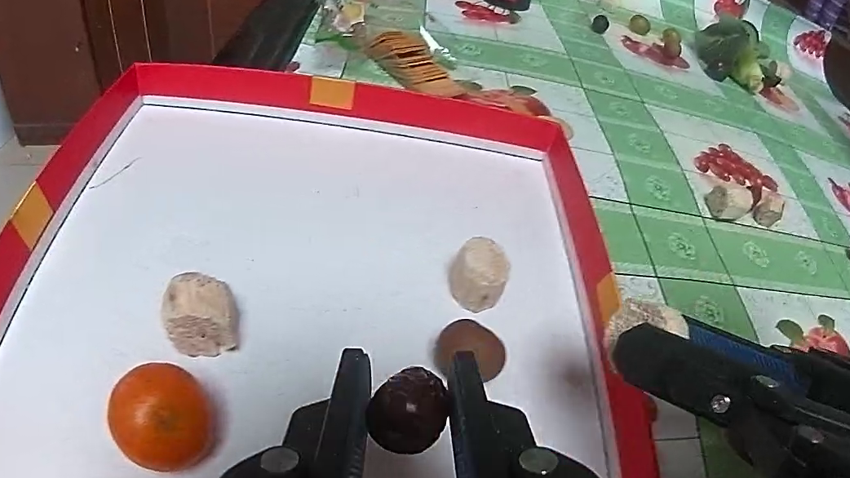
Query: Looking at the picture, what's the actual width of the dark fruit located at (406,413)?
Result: around 1.7 centimetres
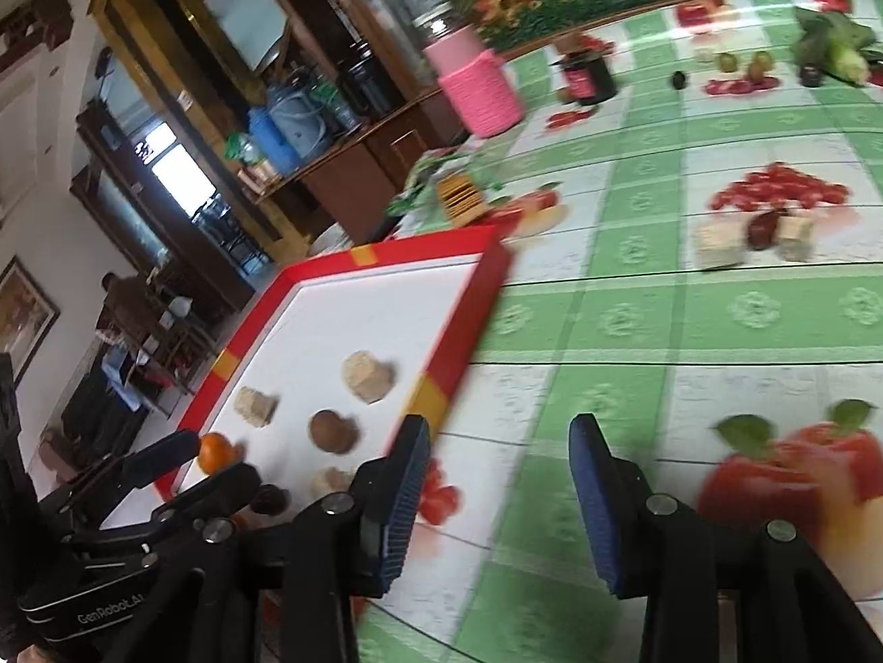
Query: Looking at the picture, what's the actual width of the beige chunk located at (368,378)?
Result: around 3.1 centimetres
